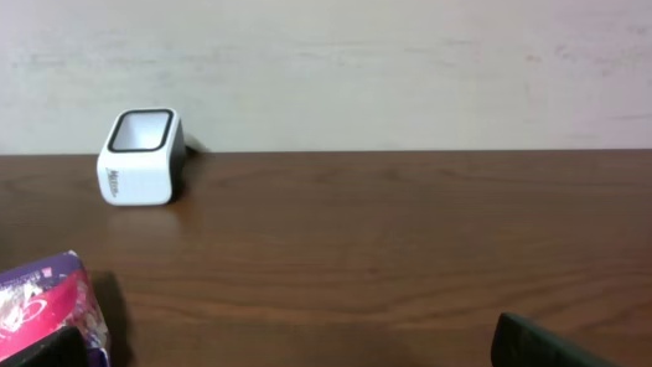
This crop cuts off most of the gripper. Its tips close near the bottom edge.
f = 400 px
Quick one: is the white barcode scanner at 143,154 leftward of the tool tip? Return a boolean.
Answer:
True
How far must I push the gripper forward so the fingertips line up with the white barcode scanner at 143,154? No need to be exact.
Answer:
38 centimeters.
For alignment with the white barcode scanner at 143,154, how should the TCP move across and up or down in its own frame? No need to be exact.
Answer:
Left: 16 centimeters and down: 6 centimeters.
